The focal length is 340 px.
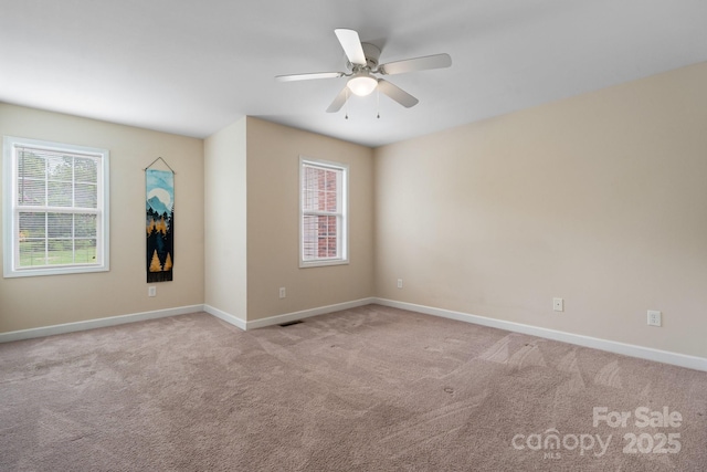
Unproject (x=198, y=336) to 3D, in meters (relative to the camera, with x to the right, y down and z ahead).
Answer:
(-1.70, 1.10, 3.72)

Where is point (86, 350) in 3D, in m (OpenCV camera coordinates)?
(-2.57, 1.11, 3.26)

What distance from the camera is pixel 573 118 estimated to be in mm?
3426

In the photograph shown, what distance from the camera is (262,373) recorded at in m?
2.77

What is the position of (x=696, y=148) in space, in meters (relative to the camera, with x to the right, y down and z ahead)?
(2.84, -0.72, 2.80)

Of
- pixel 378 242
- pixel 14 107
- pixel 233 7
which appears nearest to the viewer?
pixel 233 7

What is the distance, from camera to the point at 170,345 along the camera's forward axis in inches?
135

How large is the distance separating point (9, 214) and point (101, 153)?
1095 mm

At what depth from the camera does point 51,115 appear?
148 inches

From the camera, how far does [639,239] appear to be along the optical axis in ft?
10.1

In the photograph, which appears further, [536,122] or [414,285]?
[414,285]

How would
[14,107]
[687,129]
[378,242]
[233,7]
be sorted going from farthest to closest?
[378,242]
[14,107]
[687,129]
[233,7]

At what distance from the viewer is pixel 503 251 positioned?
3990 mm

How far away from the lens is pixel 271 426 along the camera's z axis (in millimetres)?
2012

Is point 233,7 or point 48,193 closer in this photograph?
point 233,7

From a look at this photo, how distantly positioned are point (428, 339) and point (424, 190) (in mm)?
2115

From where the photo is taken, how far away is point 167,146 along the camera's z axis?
4562mm

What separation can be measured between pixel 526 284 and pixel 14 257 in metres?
5.55

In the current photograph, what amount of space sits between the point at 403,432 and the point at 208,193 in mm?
4063

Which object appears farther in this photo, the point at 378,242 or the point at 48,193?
the point at 378,242

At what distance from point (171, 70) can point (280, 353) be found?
8.73 feet

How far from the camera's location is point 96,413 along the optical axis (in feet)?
7.06

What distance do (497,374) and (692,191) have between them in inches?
87.6
